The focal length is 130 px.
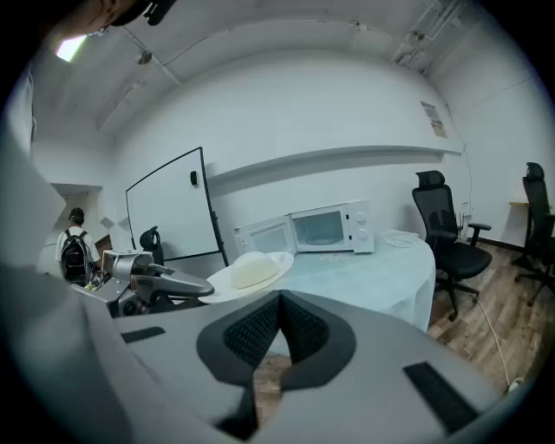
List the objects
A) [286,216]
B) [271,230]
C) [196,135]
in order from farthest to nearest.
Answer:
[196,135] → [286,216] → [271,230]

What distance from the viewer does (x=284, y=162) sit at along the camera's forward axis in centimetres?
114.9

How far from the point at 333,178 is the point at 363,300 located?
3.644ft

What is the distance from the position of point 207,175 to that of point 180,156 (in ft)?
1.020

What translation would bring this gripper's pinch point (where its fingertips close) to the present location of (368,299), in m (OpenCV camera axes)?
(0.251, 0.158, 0.182)

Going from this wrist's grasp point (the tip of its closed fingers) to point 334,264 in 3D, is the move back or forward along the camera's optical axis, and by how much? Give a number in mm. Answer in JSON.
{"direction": "forward", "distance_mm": 436}

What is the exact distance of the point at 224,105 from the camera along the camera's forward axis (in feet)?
3.345

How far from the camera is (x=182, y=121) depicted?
41.71 inches

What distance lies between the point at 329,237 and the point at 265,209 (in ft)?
2.113

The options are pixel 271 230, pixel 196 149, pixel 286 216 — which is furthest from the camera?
pixel 196 149

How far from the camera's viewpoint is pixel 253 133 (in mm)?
1030

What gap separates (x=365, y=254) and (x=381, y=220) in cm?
89.3

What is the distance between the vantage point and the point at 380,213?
1.138 meters

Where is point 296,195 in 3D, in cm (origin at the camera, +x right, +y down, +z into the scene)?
(15.8, -25.4, 119.6)

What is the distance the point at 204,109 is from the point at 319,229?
168.6 cm

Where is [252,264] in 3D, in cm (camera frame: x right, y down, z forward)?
(-4.2, 6.7, 20.0)

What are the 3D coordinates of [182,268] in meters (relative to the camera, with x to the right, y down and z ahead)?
(-1.057, 0.499, 1.201)

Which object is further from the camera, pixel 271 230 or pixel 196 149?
pixel 196 149

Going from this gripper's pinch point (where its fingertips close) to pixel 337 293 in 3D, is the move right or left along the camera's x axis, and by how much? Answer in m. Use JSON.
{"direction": "right", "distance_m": 0.187}

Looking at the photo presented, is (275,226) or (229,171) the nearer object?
(275,226)

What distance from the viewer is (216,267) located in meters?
1.178

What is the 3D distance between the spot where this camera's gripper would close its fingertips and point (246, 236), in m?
0.435

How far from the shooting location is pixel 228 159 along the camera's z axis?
1.062 metres

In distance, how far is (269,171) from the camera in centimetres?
119.2

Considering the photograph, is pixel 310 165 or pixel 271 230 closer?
pixel 271 230

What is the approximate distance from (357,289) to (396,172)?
147.1 cm

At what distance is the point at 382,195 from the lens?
44.13 inches
